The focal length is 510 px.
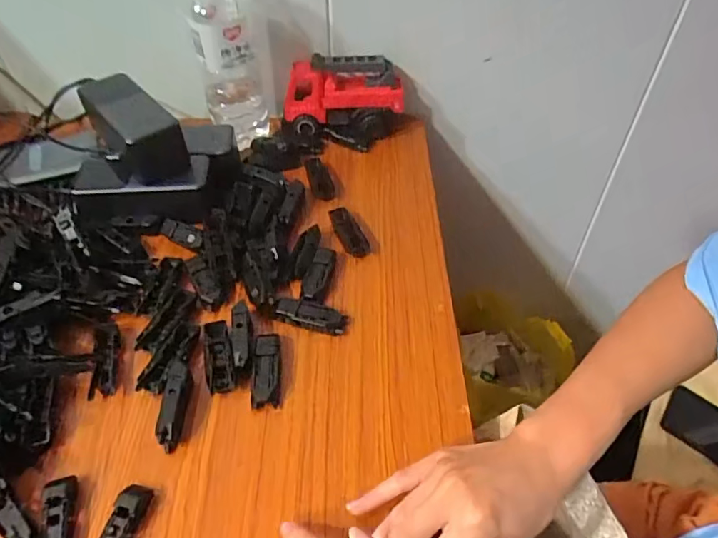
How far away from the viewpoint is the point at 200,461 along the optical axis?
37.0 cm

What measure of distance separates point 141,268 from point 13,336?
0.383 ft

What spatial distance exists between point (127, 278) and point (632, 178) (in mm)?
633

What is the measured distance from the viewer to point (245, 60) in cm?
55.1

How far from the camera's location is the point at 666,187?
27.39 inches

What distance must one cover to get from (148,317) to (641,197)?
0.639m

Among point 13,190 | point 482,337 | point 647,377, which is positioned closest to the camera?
point 647,377

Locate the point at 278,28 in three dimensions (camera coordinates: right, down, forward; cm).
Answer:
(-9.6, -28.6, 61.4)

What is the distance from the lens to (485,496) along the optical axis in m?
0.296

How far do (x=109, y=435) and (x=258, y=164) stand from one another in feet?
1.083

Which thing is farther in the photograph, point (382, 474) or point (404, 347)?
point (404, 347)

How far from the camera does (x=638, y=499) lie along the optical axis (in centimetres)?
52.3

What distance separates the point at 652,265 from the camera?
0.765 meters

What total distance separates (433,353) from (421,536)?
0.157 meters

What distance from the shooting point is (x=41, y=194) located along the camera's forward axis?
548 mm

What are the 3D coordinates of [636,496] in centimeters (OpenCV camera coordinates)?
(28.5, 23.4, 52.9)

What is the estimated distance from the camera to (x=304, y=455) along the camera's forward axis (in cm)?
37.5

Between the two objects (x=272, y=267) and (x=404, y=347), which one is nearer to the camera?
(x=404, y=347)

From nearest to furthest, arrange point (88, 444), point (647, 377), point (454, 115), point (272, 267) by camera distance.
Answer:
1. point (647, 377)
2. point (88, 444)
3. point (272, 267)
4. point (454, 115)

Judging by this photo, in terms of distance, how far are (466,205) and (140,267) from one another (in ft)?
1.612

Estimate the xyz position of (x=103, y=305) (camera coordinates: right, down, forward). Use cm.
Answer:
(-22.4, 3.2, 45.0)

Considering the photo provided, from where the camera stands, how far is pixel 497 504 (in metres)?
0.296

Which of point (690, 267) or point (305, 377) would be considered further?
point (305, 377)
